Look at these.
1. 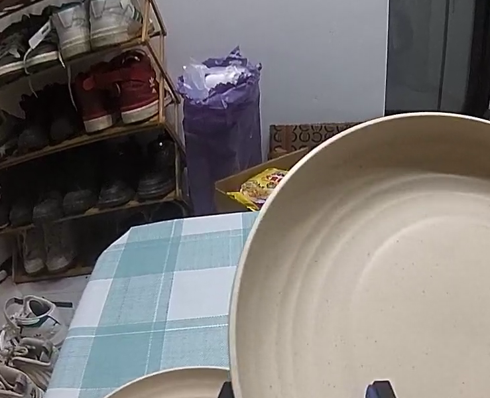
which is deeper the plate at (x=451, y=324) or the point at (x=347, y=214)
point at (x=347, y=214)
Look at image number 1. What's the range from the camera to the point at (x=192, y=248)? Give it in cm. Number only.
47.0
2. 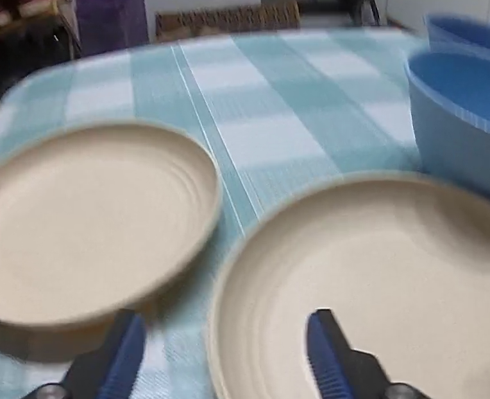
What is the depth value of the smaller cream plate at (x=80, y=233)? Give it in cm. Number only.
24.5
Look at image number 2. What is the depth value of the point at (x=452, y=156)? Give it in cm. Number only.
22.0
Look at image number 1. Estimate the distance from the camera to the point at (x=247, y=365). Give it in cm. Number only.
11.3
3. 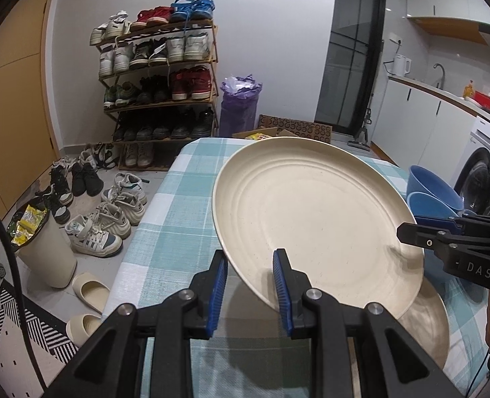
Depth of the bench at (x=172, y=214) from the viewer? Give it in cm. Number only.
29.6
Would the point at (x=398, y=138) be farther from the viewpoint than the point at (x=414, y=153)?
Yes.
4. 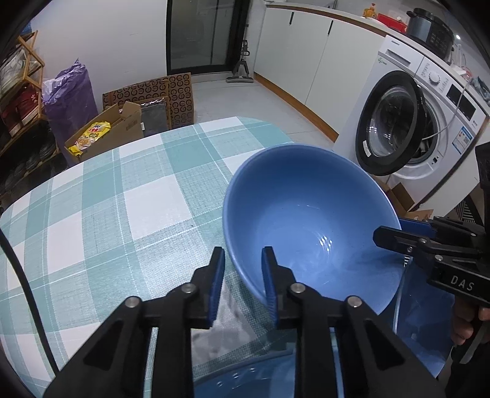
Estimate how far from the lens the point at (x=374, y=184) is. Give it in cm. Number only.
16.3
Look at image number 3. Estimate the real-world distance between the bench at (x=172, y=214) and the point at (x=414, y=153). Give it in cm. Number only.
180.8
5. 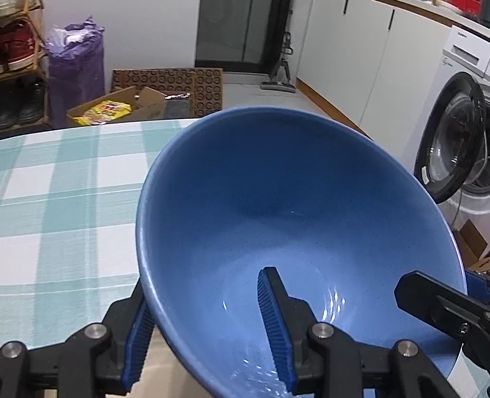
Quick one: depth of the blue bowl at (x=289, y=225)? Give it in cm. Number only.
19.7
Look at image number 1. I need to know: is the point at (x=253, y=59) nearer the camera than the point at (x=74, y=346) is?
No.
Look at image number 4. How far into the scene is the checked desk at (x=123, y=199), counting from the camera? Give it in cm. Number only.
20.9
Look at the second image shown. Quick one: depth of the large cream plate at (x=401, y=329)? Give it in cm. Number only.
18.5
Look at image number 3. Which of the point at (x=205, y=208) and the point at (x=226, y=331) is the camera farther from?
point at (x=205, y=208)
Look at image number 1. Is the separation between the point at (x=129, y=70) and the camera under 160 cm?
Yes.
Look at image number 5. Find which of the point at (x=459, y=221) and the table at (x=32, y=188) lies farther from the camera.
point at (x=459, y=221)
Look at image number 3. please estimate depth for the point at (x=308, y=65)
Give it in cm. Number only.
100.9
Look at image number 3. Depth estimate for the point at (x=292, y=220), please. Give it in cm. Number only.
16.3
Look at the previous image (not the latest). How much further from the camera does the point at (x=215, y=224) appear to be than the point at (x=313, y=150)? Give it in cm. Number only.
3.1
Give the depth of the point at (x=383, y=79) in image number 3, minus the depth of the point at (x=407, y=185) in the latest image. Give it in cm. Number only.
129.0
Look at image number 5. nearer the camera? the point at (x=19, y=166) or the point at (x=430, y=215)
point at (x=430, y=215)
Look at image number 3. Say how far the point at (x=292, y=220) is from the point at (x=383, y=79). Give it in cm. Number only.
223.5
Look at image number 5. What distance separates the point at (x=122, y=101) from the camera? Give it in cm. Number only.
97.2
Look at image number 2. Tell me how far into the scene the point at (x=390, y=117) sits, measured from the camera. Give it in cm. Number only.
36.9
